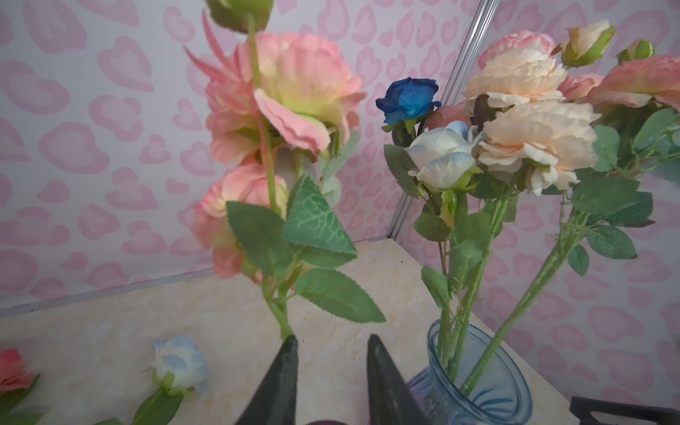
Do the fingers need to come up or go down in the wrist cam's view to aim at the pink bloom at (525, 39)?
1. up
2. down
1
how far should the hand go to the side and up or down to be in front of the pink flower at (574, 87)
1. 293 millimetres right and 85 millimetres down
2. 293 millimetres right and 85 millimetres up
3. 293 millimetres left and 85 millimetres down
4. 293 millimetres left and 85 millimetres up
2
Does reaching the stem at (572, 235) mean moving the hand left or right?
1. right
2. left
1
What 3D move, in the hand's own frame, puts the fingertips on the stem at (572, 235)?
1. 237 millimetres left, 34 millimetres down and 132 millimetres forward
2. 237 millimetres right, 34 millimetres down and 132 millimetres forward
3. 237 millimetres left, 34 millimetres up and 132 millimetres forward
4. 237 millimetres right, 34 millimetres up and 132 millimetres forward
2
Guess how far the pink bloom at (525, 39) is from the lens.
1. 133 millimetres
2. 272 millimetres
2
